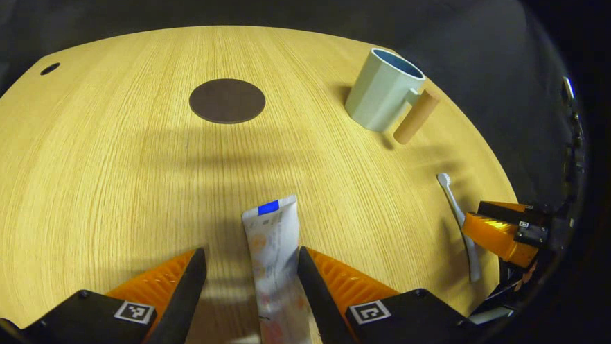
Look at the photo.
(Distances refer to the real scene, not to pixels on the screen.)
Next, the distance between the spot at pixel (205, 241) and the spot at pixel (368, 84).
10.0 inches
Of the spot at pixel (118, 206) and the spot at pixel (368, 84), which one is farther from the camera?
The spot at pixel (368, 84)
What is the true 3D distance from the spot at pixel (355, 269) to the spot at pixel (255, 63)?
13.6 inches
